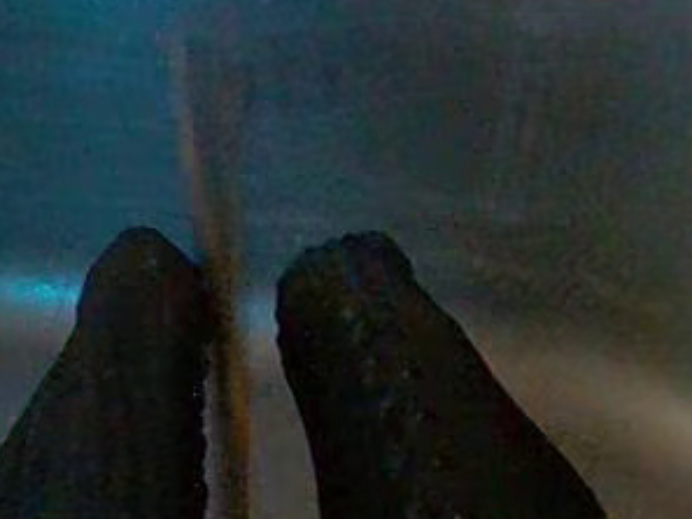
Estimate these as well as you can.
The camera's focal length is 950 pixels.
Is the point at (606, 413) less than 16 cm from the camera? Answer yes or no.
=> no
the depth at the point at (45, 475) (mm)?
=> around 63 mm
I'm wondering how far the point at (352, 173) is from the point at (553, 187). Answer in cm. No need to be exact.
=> around 7 cm
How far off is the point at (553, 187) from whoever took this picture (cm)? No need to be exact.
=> around 36 cm
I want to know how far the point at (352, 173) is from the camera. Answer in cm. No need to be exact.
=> around 36 cm
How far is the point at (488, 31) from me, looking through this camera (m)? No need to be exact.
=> around 0.33 m
